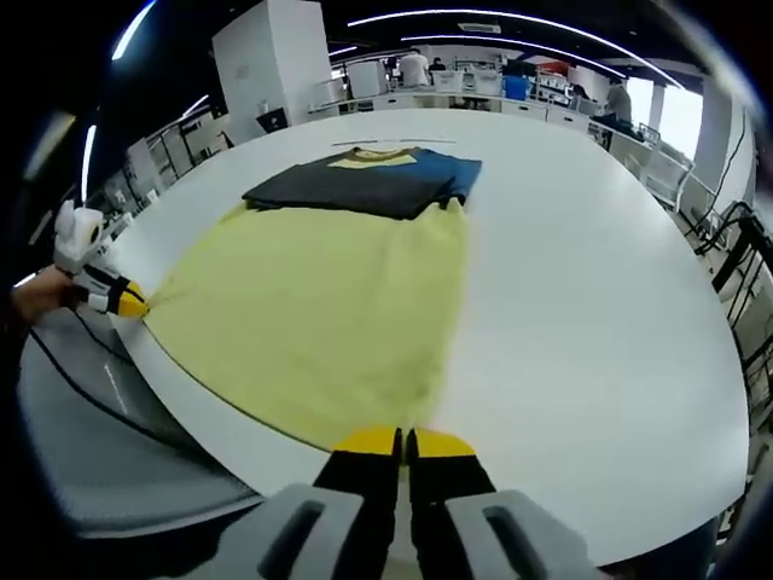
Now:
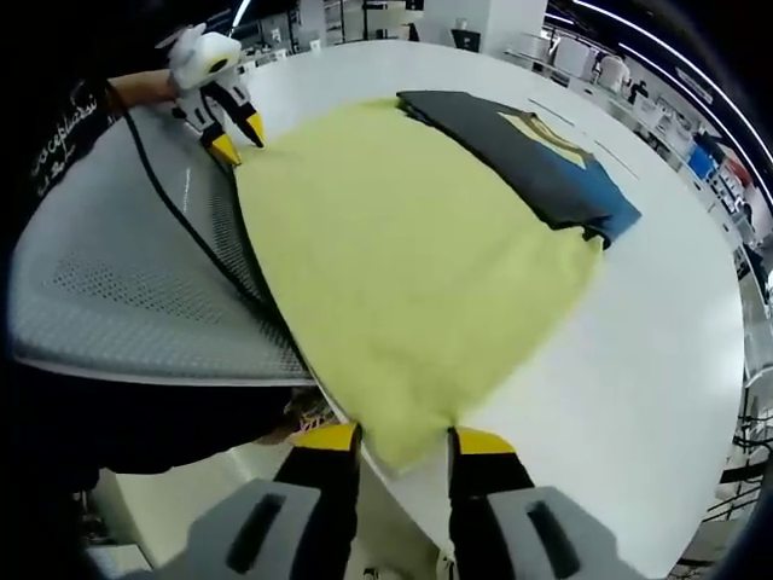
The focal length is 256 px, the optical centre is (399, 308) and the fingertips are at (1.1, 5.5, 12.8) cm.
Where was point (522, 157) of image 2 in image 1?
[361, 186]
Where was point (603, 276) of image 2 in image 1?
[474, 224]
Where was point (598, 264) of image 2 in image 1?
[463, 218]
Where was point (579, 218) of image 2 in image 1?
[427, 197]
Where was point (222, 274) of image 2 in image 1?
[156, 441]
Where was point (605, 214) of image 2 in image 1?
[447, 180]
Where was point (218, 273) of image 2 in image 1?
[151, 443]
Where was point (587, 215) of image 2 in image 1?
[433, 191]
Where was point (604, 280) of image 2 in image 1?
[478, 227]
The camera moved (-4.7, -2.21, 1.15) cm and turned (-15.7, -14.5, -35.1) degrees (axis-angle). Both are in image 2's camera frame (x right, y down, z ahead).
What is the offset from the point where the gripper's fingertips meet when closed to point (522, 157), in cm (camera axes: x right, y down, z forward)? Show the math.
Match in image 1: (361, 186)
Lens distortion: too large to triangulate
Depth by eye ≈ 21.0 cm
Right of the camera ≈ 12.7 cm
Down from the camera ≈ -15.7 cm
From the fingertips = (right, down, depth) − fingertips = (12.7, -15.7, 21.0) − (1.1, 5.5, 12.8) = (11.6, -21.2, 8.2) cm
If I closed now, would that point be between the fingertips? no
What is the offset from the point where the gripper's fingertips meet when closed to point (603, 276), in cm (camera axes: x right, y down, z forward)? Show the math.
Match in image 1: (474, 224)
Lens distortion: too large to triangulate
Depth by eye ≈ 15.6 cm
Right of the camera ≈ 16.3 cm
Down from the camera ≈ -2.6 cm
From the fingertips = (right, down, depth) − fingertips = (16.3, -2.6, 15.6) − (1.1, 5.5, 12.8) = (15.2, -8.1, 2.8) cm
If I closed now, would that point be between the fingertips? no
